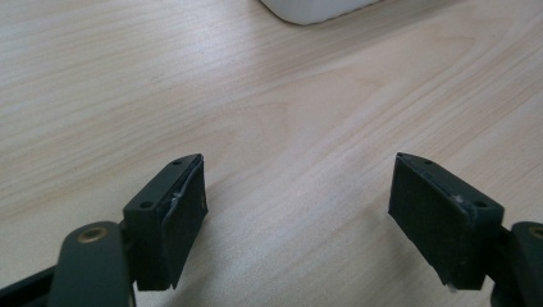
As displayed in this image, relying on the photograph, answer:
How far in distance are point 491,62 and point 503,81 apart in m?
0.016

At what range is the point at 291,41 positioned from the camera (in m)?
0.162

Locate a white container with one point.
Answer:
[316, 10]

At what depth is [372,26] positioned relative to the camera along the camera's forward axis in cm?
17.3

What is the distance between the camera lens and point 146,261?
0.214 ft

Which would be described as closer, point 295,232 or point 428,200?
point 428,200

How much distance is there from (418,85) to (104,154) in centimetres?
15.9

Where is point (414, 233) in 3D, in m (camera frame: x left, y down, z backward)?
(-0.043, 0.024, -0.083)

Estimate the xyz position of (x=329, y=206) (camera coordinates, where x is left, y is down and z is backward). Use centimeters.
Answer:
(-2.3, 2.1, -11.3)

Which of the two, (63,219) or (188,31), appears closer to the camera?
(63,219)

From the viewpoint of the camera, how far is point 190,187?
0.264ft

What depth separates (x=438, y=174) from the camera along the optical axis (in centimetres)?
7.8

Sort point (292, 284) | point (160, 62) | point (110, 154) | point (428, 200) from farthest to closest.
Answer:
point (160, 62), point (110, 154), point (292, 284), point (428, 200)

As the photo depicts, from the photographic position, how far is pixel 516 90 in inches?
5.99

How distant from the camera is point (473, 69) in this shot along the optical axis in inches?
6.26

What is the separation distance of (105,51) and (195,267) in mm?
126

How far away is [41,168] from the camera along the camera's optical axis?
11.4 centimetres

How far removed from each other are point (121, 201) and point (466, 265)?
4.52 inches
